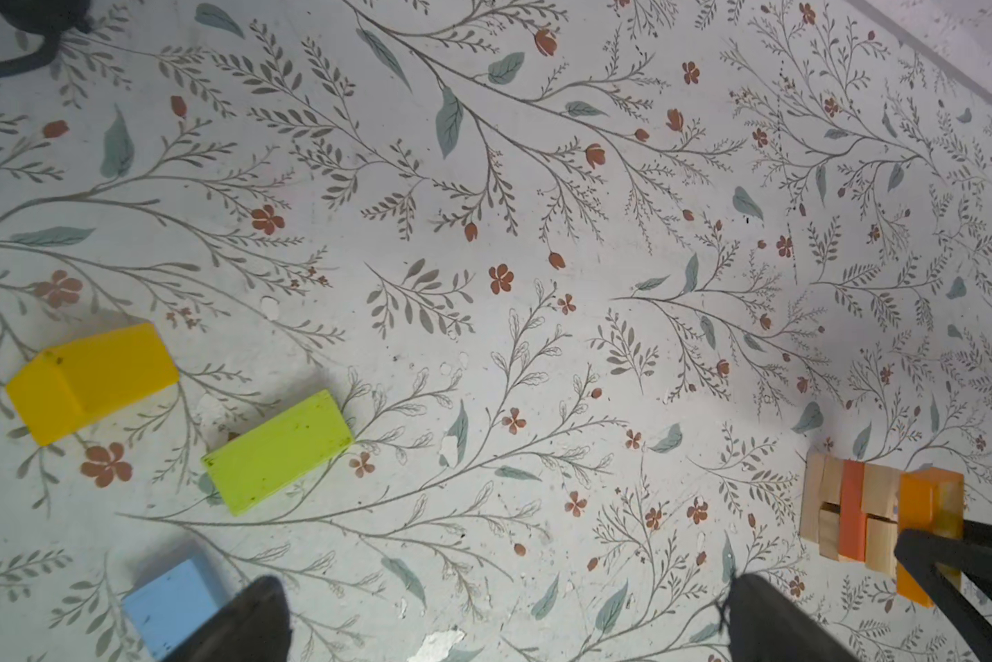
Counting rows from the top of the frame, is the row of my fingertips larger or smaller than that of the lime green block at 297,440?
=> Larger
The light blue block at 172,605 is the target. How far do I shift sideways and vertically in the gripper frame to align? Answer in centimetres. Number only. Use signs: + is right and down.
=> [-14.7, 10.1]
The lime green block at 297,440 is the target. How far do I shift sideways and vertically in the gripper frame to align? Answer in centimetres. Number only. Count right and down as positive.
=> [-10.2, 5.4]
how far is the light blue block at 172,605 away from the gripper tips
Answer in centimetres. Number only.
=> 19.2
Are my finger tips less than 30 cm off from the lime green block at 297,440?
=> Yep
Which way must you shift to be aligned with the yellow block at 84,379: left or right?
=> left
